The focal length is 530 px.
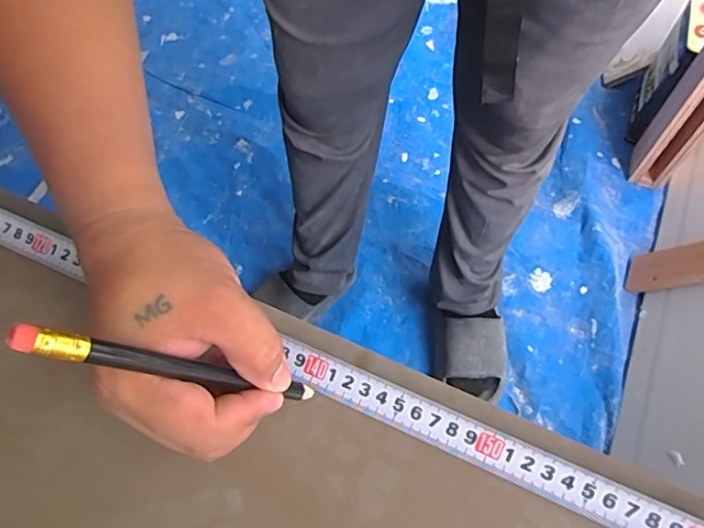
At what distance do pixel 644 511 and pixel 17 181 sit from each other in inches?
48.44

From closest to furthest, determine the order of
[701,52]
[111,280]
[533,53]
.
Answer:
[111,280] < [533,53] < [701,52]

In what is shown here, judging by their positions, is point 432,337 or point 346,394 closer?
point 346,394

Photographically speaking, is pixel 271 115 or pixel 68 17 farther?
pixel 271 115

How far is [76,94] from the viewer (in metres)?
0.231

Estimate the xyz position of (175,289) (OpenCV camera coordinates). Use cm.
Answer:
(-7.4, 1.1, 21.9)

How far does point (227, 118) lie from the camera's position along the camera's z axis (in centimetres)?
117.5

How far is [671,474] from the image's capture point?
752mm

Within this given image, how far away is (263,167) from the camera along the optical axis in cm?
111.9

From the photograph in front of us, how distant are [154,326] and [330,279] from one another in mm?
694

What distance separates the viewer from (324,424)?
0.926ft

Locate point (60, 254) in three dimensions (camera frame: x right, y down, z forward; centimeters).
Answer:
(-18.7, -0.6, 33.0)

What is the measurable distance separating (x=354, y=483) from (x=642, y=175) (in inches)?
40.70

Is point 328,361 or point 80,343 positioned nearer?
point 80,343

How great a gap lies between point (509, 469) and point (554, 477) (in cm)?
2.1

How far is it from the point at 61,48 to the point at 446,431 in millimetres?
262

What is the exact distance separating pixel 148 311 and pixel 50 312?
14.0cm

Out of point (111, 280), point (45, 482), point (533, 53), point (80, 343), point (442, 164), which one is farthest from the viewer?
point (442, 164)

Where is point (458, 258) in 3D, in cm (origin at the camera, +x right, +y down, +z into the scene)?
(16.5, -0.9, 83.0)

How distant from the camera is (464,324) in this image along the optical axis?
883 millimetres

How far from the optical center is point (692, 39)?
3.122 feet

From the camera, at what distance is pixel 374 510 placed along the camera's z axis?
265 mm

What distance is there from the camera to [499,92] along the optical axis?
0.531 meters
